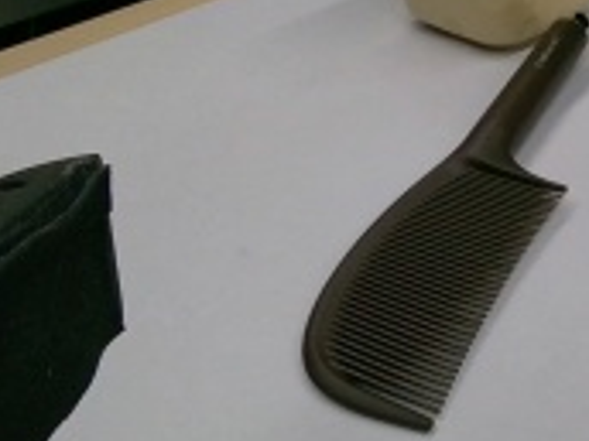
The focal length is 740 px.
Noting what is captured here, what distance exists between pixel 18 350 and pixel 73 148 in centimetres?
26.7

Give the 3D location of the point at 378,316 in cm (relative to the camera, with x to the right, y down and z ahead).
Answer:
(2.5, 2.7, 21.3)

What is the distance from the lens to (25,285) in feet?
0.26

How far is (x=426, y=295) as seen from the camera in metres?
0.22

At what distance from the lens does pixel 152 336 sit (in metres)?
0.23

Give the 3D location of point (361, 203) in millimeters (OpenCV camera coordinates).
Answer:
(25, -6, 266)

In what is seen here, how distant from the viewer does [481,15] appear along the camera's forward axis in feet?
1.09

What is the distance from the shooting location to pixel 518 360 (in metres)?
0.19

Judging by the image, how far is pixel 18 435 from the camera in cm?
8.0

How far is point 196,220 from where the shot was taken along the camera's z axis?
0.28 meters

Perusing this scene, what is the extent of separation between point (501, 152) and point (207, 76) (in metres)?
0.17

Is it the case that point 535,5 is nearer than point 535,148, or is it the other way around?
point 535,148

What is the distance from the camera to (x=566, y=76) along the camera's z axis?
30.0cm

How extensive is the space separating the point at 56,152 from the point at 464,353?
0.21m

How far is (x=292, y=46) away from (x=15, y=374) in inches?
12.90

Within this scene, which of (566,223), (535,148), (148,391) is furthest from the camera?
(535,148)

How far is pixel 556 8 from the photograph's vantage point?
0.33m

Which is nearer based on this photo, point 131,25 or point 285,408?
point 285,408

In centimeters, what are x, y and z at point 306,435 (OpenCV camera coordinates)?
(0.4, 5.4, 19.0)

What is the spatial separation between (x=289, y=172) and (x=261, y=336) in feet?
0.28

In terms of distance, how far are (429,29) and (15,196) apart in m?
0.32

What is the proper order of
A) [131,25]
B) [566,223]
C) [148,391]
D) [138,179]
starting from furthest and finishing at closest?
[131,25]
[138,179]
[566,223]
[148,391]

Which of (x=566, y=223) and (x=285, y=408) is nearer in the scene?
(x=285, y=408)
